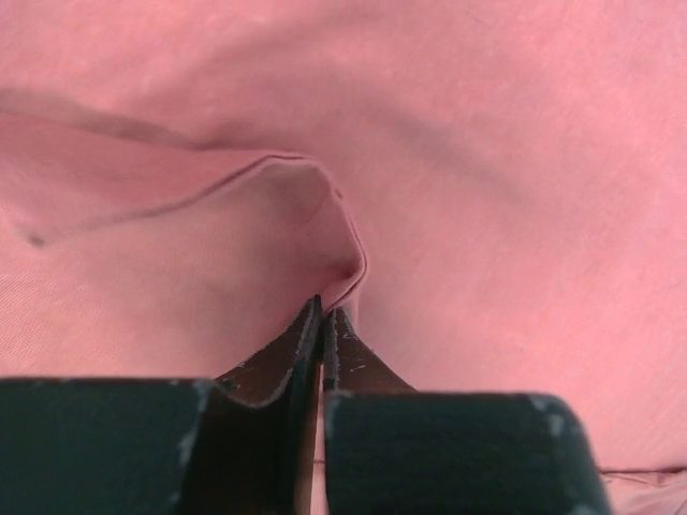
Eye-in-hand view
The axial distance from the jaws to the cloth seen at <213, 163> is twenty-six millimetres.
